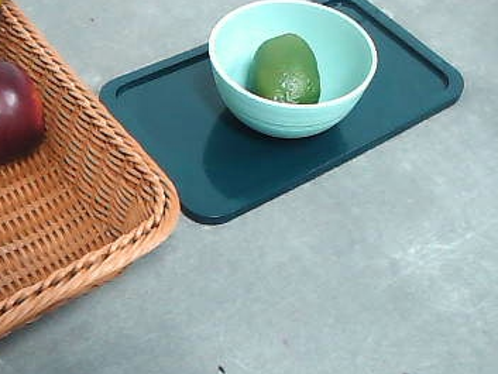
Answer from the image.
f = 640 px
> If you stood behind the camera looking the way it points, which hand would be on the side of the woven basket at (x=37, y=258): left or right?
left
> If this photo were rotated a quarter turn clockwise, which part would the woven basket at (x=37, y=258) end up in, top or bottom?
top
